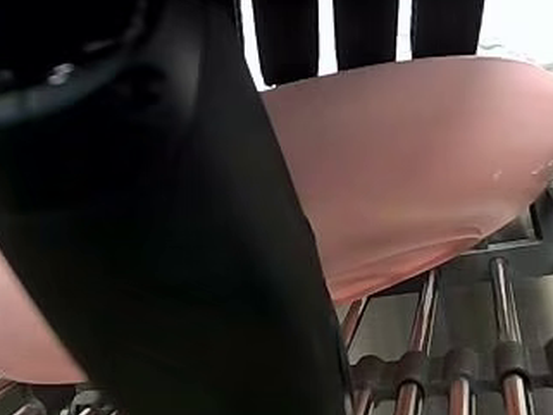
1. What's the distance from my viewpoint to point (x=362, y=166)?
About 4.0 inches
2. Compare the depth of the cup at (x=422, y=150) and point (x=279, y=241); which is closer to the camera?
Point (x=279, y=241)
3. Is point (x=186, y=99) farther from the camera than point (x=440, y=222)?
No
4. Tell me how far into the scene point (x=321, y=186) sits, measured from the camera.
About 3.9 inches
